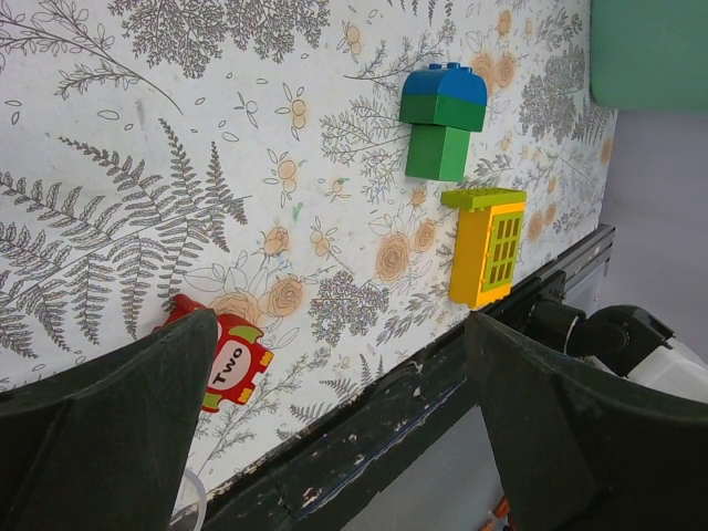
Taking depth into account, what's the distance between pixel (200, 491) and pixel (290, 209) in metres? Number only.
0.186
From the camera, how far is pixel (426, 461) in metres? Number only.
0.497
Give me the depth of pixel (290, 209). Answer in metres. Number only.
0.270
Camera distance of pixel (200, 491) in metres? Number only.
0.271
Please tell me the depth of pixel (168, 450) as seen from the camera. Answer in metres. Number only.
0.112
